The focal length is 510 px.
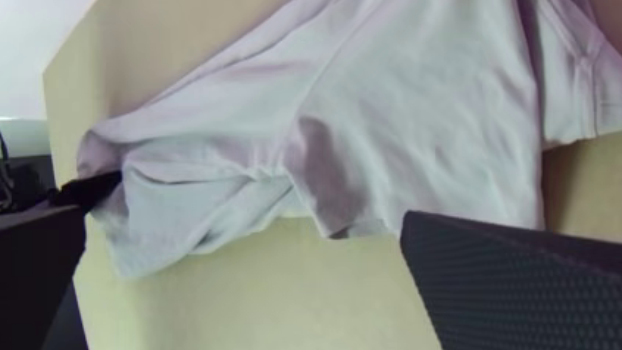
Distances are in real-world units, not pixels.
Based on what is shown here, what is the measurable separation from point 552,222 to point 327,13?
19.9 cm

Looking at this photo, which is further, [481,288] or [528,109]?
[528,109]

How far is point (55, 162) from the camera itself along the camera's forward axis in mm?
880

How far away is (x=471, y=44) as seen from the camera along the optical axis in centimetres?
23.6

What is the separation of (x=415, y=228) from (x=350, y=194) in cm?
21.7

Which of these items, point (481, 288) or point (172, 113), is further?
point (172, 113)

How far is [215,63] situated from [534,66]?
29.5cm

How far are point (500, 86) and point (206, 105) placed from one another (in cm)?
27.9

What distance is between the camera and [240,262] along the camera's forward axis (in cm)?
46.7

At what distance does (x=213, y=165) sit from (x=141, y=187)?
140 mm

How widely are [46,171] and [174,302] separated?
4.693ft

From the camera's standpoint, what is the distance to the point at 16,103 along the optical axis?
3.419ft

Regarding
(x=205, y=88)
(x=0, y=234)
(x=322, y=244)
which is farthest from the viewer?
(x=205, y=88)

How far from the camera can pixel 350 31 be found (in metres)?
0.306

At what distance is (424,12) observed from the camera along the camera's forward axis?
0.807 feet

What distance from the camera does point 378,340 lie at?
358mm

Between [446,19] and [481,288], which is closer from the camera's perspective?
[481,288]

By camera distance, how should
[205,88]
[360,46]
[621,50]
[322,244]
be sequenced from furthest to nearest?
[205,88] > [322,244] > [360,46] > [621,50]

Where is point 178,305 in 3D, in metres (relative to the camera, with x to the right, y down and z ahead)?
(-0.151, 0.157, 0.571)

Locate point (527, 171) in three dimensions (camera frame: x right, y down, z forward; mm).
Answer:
(106, 1, 233)

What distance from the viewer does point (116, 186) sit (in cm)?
59.7

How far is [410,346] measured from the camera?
336mm

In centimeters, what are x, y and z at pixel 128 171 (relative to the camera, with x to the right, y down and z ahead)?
(-21.1, -0.1, 56.4)
